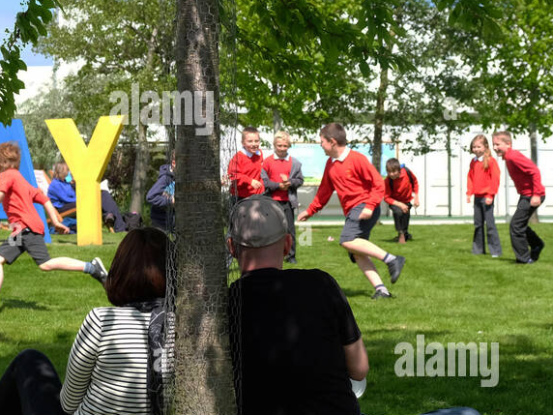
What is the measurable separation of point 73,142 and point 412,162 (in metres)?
15.1

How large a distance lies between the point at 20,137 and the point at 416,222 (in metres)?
11.9

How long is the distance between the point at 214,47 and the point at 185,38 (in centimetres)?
13

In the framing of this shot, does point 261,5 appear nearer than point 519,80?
Yes

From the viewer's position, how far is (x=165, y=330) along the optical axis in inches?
185

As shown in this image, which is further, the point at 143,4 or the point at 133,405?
the point at 143,4

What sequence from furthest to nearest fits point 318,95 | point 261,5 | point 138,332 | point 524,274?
point 318,95 → point 524,274 → point 261,5 → point 138,332

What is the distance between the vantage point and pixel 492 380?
7.16 metres

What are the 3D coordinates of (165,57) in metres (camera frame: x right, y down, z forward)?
(-0.81, -1.10, 8.17)

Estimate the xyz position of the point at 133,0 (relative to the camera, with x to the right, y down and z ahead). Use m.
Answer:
(-4.27, -6.22, 33.30)

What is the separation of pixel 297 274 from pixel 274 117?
25.5 m

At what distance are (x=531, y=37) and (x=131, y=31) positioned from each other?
11848 millimetres

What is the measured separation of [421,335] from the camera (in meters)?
8.95

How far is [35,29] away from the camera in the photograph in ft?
22.3

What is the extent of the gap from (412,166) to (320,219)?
3.24 m

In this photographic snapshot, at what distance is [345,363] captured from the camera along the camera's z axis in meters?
4.41

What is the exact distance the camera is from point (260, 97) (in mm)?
7948

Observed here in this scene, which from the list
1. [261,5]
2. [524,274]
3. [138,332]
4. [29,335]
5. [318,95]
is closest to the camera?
[138,332]

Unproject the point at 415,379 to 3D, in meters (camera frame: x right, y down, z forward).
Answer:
(0.86, 1.07, 7.21)

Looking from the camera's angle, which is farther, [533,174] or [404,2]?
[404,2]

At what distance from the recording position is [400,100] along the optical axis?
101 ft

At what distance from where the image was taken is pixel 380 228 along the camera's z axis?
80.2 ft

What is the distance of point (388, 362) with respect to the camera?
7.80 m
